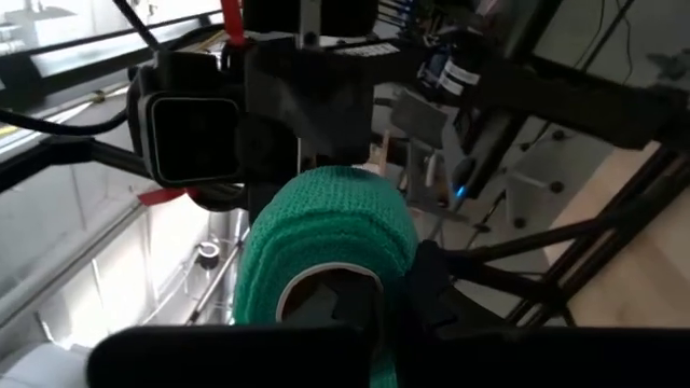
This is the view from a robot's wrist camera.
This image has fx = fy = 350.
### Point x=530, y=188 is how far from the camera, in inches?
approximately 90.9 in

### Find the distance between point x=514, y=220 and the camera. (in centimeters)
approximately 235.8 cm

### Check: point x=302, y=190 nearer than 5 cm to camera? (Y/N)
N

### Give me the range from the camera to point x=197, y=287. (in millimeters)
approximately 4915 mm

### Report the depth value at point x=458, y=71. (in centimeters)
approximately 43.1 cm

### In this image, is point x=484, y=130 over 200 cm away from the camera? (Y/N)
N

